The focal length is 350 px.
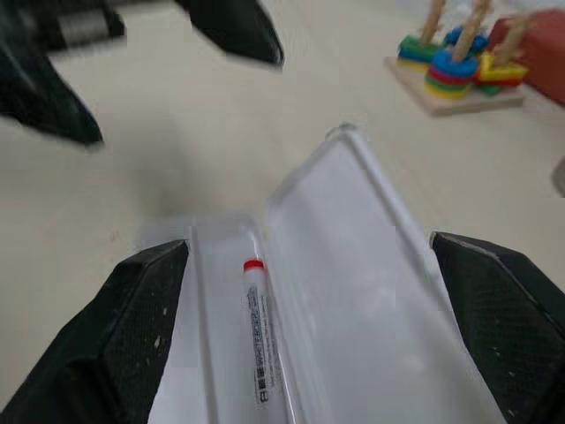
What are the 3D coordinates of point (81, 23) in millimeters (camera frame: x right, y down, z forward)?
(-80, -78, 138)

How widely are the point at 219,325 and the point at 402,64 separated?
1.268ft

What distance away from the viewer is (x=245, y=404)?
0.621ft

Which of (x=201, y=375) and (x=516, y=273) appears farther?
(x=201, y=375)

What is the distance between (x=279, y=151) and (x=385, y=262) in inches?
7.20

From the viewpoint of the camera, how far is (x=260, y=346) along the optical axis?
209mm

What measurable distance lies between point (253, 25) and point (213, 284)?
0.161 m

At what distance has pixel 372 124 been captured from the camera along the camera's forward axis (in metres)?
0.366

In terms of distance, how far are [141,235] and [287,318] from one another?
0.123 metres

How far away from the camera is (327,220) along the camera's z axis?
209 millimetres

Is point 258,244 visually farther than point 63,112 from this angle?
Yes

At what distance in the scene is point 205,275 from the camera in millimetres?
239

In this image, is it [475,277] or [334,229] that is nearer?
[475,277]

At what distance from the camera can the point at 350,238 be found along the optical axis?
191 millimetres

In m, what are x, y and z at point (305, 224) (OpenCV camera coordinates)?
(0.017, 0.007, 0.225)

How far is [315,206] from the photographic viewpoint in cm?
22.1

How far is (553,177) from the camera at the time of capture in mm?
324

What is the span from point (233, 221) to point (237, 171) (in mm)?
54

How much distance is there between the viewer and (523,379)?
2.55 inches

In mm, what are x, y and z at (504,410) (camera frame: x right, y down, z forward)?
(46, 40, 70)

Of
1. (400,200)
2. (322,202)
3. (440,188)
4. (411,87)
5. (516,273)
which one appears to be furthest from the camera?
(411,87)

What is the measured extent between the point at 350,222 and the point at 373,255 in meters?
0.025

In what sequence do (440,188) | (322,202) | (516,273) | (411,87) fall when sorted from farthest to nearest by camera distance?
(411,87)
(440,188)
(322,202)
(516,273)
